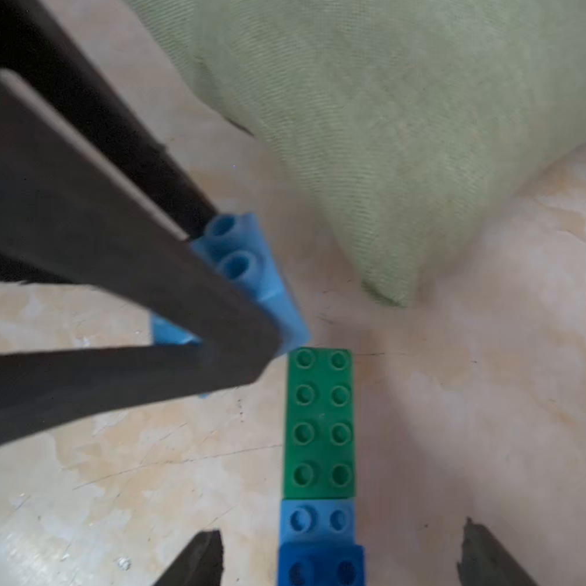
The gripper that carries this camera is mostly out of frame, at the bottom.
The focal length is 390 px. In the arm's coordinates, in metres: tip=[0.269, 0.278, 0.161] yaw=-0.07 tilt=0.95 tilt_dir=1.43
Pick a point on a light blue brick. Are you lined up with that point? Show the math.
Light blue brick: pixel (311, 519)
Going straight down, the gripper lands at: (323, 560)
Offset right in the image ≈ -0.005 m
Offset up in the image ≈ 0.014 m
Image right, in the arm's axes = (cos(yaw), sin(yaw)) = (cos(-0.07), sin(-0.07)) = (0.998, -0.070)
Image up, in the arm's axes = (-sin(yaw), cos(yaw)) = (0.070, 0.998)
Move = offset right * image right + offset up * image up = -0.005 * (0.998, -0.070) + 0.014 * (0.070, 0.998) = (-0.004, 0.014) m
Target = tip + move = (0.269, 0.278) + (-0.004, 0.014) = (0.265, 0.292) m
Length of the move = sqrt((-0.004)^2 + 0.014^2) = 0.015 m
Lined up (within 0.02 m)? 0.015 < 0.02, so yes
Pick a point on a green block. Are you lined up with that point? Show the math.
Green block: pixel (319, 455)
Going straight down, the gripper lands at: (323, 560)
Offset right in the image ≈ -0.002 m
Offset up in the image ≈ 0.038 m
Image right, in the arm's axes = (cos(yaw), sin(yaw)) = (cos(-0.07), sin(-0.07)) = (0.998, -0.070)
Image up, in the arm's axes = (-sin(yaw), cos(yaw)) = (0.070, 0.998)
Move = offset right * image right + offset up * image up = -0.002 * (0.998, -0.070) + 0.038 * (0.070, 0.998) = (0.001, 0.038) m
Target = tip + move = (0.269, 0.278) + (0.001, 0.038) = (0.270, 0.316) m
Length of the move = sqrt(0.001^2 + 0.038^2) = 0.038 m
Lined up (within 0.02 m)? 0.038 >= 0.02, so no
